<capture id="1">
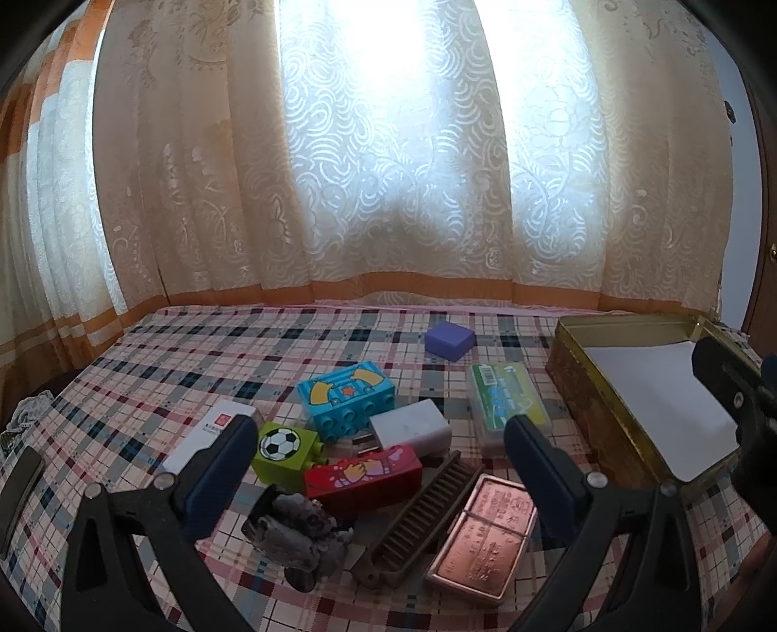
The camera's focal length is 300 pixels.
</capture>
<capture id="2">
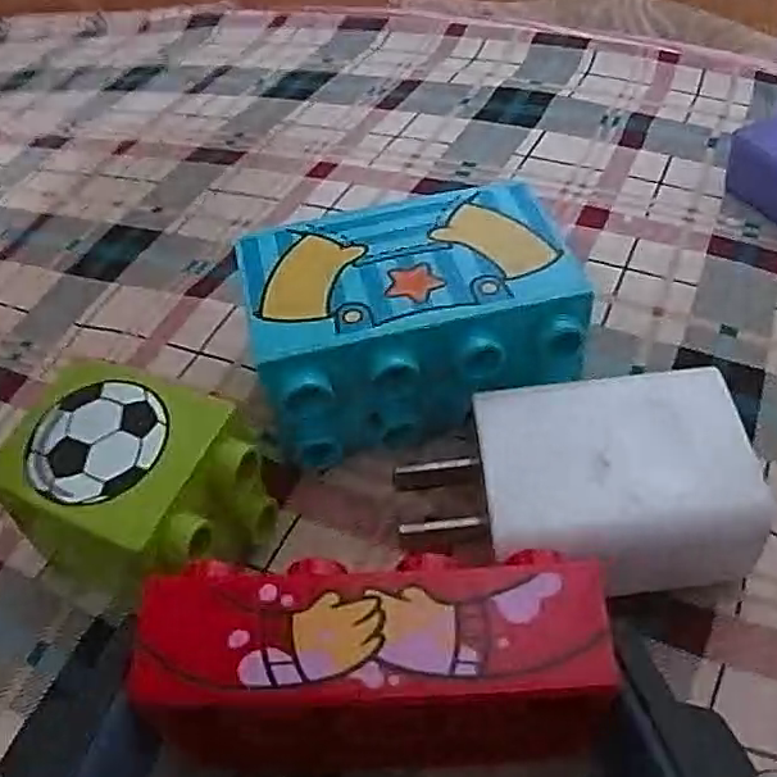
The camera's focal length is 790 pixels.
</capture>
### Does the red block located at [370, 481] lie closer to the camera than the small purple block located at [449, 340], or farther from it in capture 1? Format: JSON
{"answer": "closer"}

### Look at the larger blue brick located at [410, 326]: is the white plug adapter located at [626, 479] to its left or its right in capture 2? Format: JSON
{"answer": "right"}

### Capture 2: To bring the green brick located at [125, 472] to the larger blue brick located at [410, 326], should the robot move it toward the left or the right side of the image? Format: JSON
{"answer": "right"}

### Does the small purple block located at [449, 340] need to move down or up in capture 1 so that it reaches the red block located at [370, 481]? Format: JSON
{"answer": "down"}

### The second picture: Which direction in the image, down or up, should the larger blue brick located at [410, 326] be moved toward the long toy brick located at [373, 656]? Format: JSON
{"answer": "down"}

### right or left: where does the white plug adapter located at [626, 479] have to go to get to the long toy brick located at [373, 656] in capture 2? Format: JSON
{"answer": "left"}

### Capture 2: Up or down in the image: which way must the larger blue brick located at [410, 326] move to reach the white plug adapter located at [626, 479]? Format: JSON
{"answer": "down"}

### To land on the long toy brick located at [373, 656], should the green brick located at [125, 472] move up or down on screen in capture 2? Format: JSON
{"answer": "down"}

